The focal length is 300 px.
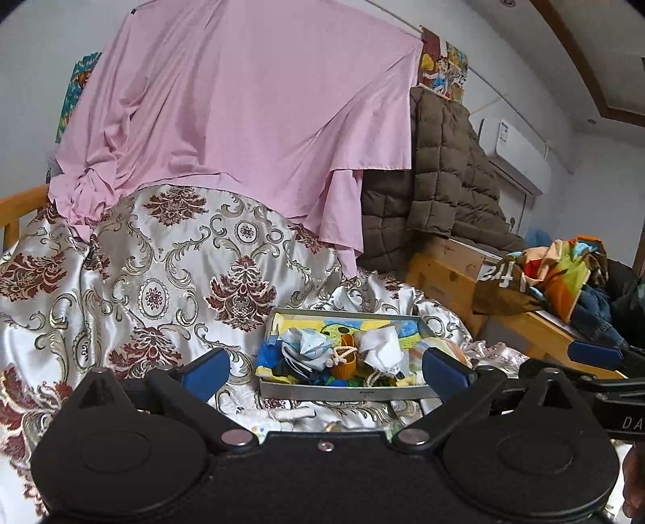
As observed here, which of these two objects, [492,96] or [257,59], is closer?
[257,59]

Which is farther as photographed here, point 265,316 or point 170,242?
point 265,316

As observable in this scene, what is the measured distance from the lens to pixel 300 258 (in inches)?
29.38

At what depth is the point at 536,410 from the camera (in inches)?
2.37

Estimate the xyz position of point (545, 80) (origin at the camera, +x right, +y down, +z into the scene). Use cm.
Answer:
(174.3, -157.2, 152.1)

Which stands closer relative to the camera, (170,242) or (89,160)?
(170,242)

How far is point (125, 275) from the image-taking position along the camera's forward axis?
496 mm

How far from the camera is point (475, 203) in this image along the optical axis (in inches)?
35.69

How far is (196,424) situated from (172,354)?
42.0cm

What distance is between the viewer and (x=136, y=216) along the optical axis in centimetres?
59.1

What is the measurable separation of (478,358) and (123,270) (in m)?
0.73

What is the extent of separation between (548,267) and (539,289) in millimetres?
54

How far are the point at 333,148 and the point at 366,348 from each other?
747 mm

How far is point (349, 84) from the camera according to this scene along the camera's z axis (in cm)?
103.5

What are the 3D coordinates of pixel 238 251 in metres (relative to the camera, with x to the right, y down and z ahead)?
(-0.203, -0.059, 0.670)

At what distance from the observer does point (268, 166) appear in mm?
1039

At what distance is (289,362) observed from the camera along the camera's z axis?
48.5cm

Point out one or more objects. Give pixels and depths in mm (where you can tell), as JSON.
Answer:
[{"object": "satin bedspread", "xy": [161, 282], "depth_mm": 529}, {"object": "pale printed cloth", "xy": [308, 349], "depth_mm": 485}, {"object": "cord", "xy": [344, 350]}, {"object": "grey metal tray", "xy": [343, 392], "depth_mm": 442}, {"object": "white pouch", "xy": [381, 349], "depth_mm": 488}, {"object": "wooden bench", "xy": [524, 323], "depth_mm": 559}]
